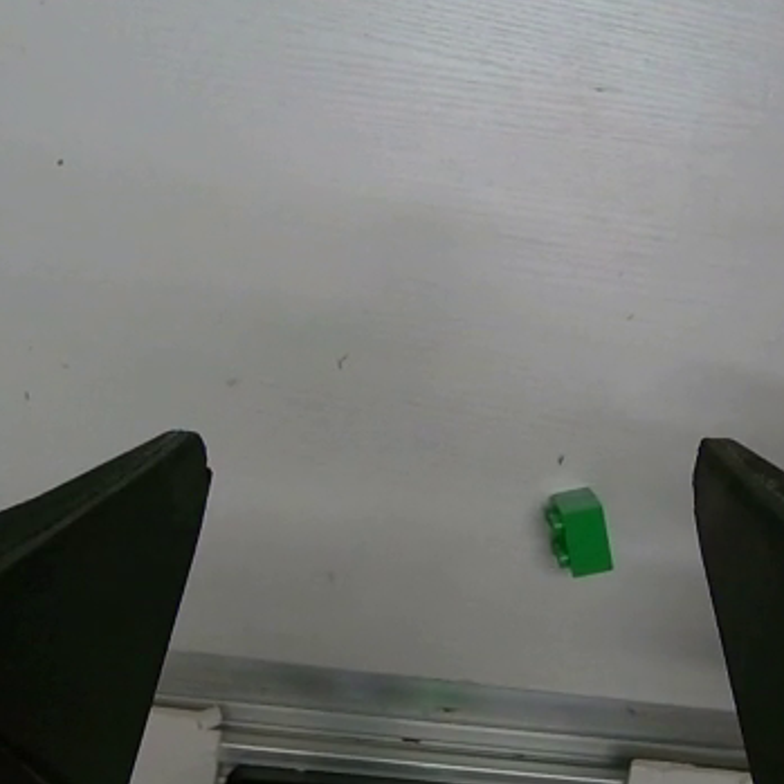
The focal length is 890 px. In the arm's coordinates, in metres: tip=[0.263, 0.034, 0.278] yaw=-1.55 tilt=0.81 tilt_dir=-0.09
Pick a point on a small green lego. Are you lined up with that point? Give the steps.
Small green lego: at (576, 515)
Where the gripper would land if lowered straight down: (407, 345)
Gap right in the picture ≈ 0.075 m
Gap up in the picture ≈ -0.077 m
Picture right, in the arm's axes = (cos(yaw), sin(yaw)) = (cos(-1.55), sin(-1.55)) = (0.021, -1.000)
Picture up, in the arm's axes = (-sin(yaw), cos(yaw)) = (1.000, 0.021)
Move = gap right × picture right + gap up × picture up = 0.075 × (0.021, -1.000) + (-0.077) × (1.000, 0.021) = (-0.075, -0.077) m
New position = tip + move = (0.263, 0.034) + (-0.075, -0.077) = (0.188, -0.043) m
Length of the move = √((-0.075)² + (-0.077)²) = 0.107 m
Lined up (within 0.02 m)? 0.107 ≥ 0.02, so no
